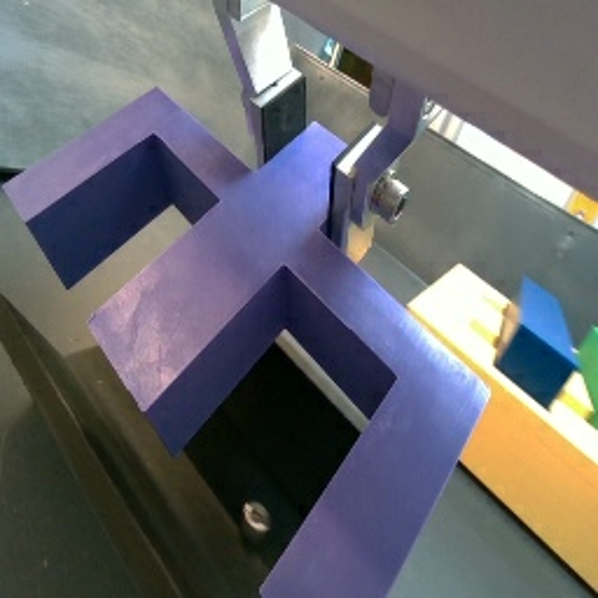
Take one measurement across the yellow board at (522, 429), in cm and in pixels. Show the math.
Actual span ≈ 6.9 cm
Opposite edges: (468, 466), (561, 404)
Span in pixels = √((561 - 468)² + (466 - 404)²) = 112 px
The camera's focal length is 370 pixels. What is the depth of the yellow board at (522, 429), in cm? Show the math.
Distance = focal length · actual span / span in pixels = 370 · 6.9 / 112 = 22.8 cm
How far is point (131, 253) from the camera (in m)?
0.254
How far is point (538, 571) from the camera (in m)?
0.207
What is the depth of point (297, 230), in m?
0.120
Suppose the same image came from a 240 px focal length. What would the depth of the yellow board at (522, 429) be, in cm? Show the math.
Distance = focal length · actual span / span in pixels = 240 · 6.9 / 112 = 14.8 cm
